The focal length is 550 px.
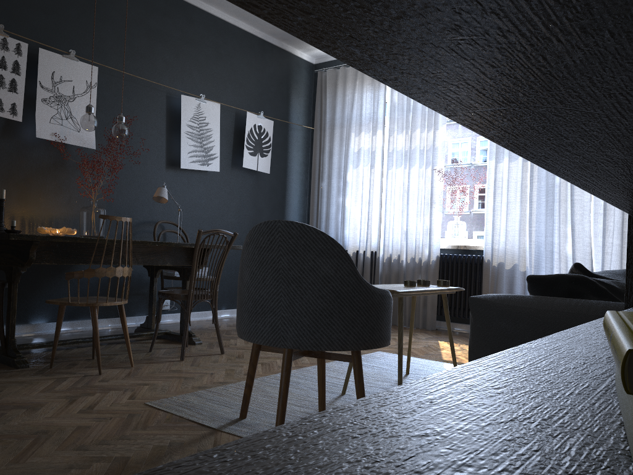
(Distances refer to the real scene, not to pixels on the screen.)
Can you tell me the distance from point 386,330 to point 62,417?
133 cm

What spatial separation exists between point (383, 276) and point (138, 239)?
2422 mm

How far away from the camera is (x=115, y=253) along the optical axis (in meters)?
3.43

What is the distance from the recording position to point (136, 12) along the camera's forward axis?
4630mm

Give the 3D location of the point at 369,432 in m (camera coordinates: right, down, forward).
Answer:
(0.03, 0.09, 0.28)

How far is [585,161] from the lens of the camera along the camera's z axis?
0.58 m

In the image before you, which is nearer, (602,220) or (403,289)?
(403,289)

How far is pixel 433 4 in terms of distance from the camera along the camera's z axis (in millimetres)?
237

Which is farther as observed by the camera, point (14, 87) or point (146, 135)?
point (146, 135)

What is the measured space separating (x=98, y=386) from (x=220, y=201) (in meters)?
3.01

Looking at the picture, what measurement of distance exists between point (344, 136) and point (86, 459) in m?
4.82

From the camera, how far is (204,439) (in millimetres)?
2004

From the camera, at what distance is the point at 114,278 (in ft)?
14.9

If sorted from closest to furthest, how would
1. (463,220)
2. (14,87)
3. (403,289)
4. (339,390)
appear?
(403,289) < (339,390) < (14,87) < (463,220)

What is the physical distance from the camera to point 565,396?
0.37 m

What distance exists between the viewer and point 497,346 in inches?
64.8

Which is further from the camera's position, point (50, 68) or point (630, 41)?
point (50, 68)

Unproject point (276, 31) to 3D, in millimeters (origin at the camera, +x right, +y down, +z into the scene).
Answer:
(-420, -2256, 5771)

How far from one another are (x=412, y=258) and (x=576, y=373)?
5.07 meters

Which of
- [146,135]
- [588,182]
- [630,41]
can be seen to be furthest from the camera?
[146,135]

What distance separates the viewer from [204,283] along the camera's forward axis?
5320 millimetres

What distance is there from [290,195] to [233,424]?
4.31 metres

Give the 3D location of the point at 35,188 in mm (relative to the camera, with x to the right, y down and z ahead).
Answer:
(-2058, -420, 4015)
